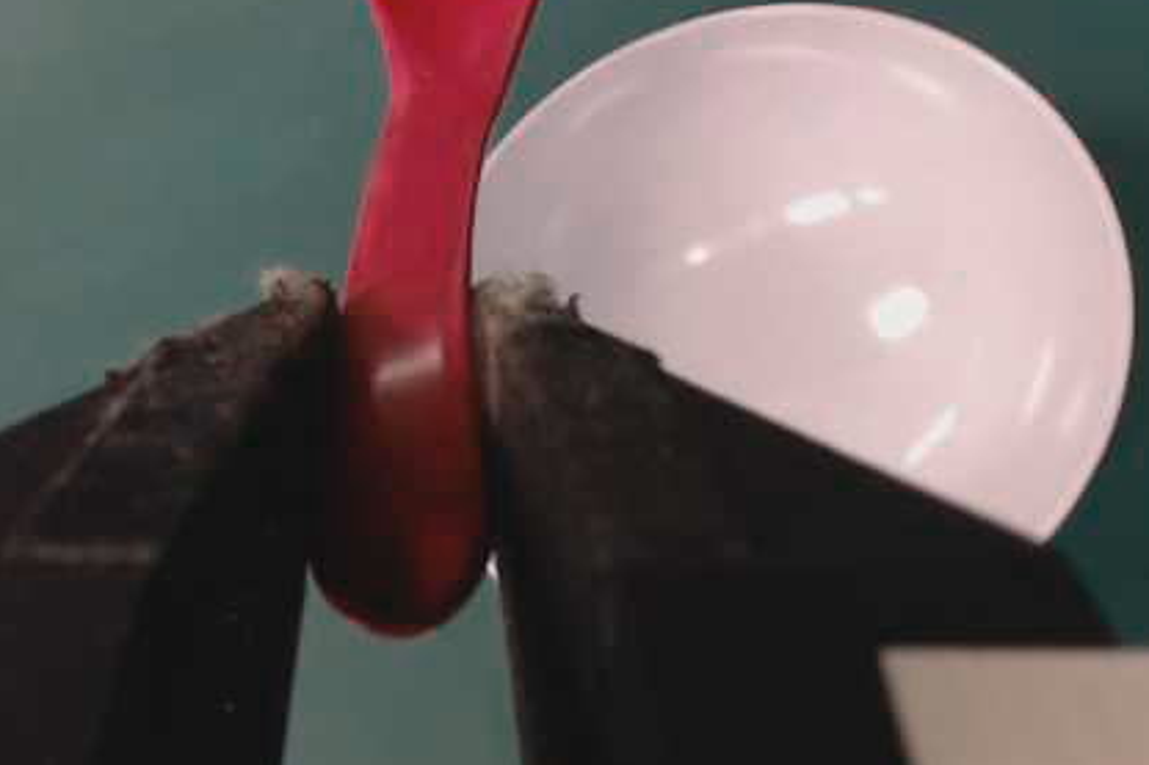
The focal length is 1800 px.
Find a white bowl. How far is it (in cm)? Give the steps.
Location: (818, 205)
Endpoints: (560, 86), (1128, 352)
Span in the image = √((1128 - 560)² + (352 - 86)²) = 627 px
Actual span ≈ 13.8 cm
Distance from the camera = focal length · actual span / span in the image = 1800 · 13.8 / 627 = 39.6 cm
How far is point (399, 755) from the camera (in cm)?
43.5
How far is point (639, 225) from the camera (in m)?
0.442
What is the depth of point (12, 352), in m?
0.537
